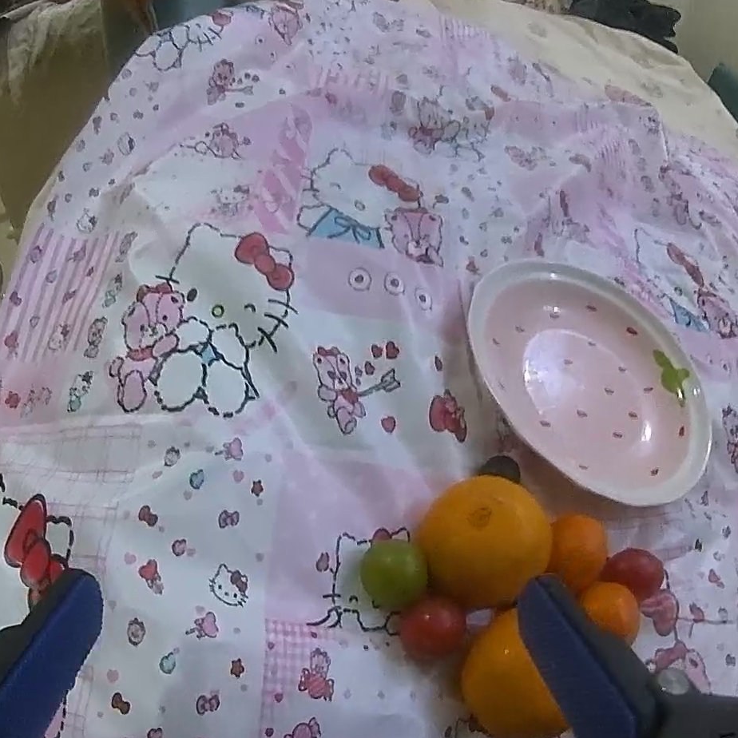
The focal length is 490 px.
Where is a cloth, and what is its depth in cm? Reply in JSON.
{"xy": [218, 396], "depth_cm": 24.0}
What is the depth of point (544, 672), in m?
0.089
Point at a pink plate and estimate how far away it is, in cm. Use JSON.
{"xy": [586, 374], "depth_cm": 30.8}
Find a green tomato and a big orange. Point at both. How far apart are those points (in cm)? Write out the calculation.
Green tomato: pixel (395, 573), depth ≈ 20.5 cm
Big orange: pixel (485, 537), depth ≈ 19.9 cm
Offset across the image ≈ 4.1 cm
Depth offset = 20.5 − 19.9 = 0.6 cm
Distance = √(offset across the image² + depth offset²) = √(4.1² + 0.6²) = 4.1 cm
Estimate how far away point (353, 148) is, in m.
0.380
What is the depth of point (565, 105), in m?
0.436
